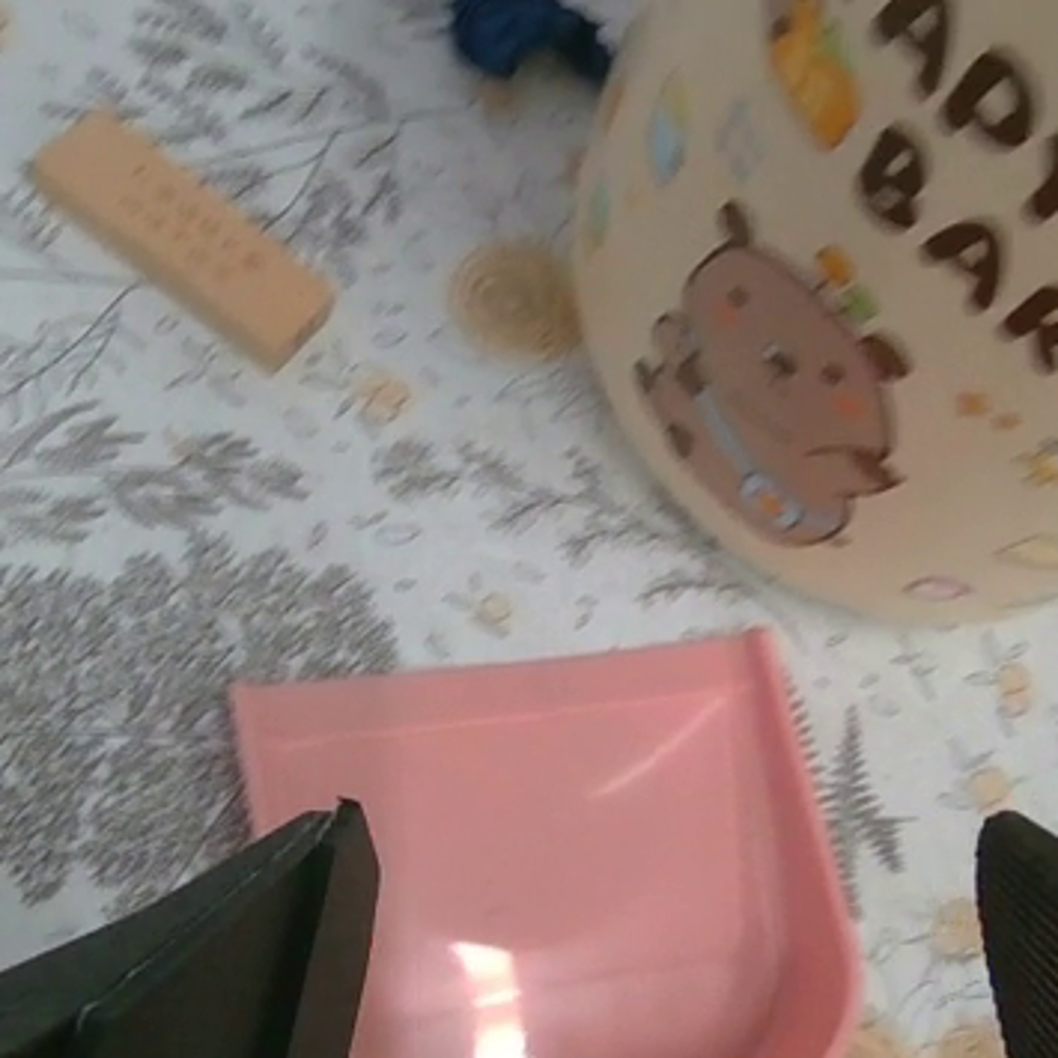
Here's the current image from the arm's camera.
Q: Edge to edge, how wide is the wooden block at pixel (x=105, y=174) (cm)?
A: 2.8 centimeters
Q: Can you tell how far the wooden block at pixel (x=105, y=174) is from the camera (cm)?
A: 32.3 centimeters
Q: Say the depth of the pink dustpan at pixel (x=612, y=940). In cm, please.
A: 33.0 centimeters
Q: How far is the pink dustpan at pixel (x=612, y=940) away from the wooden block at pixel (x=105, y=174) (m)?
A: 0.234 meters
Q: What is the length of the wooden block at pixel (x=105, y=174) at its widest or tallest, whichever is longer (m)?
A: 0.079 meters
